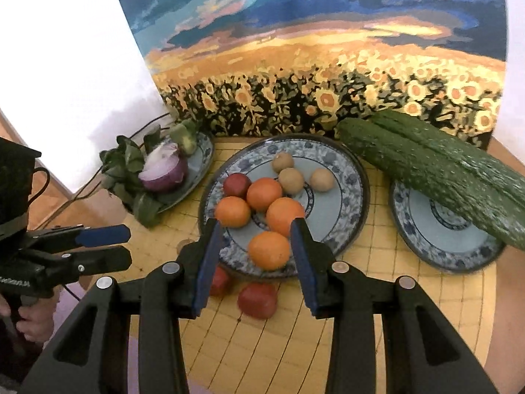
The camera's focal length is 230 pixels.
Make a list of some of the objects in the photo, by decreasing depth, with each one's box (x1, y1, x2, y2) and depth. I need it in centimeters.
1. blue patterned plate: [124, 131, 214, 213]; 31.9 cm
2. red onion: [139, 142, 188, 193]; 25.9 cm
3. small brown round fruit: [272, 152, 294, 174]; 24.3 cm
4. red fruit: [223, 173, 252, 199]; 23.1 cm
5. small brown round fruit: [278, 167, 305, 196]; 22.1 cm
6. small brown round fruit: [310, 168, 336, 192]; 21.3 cm
7. orange fruit: [246, 177, 283, 212]; 21.1 cm
8. orange fruit: [214, 196, 251, 228]; 20.8 cm
9. blue patterned plate: [199, 134, 369, 280]; 19.7 cm
10. orange fruit: [266, 197, 305, 237]; 18.8 cm
11. red fruit: [210, 265, 232, 296]; 17.1 cm
12. orange fruit: [247, 231, 290, 271]; 16.7 cm
13. red fruit: [237, 283, 277, 319]; 14.7 cm

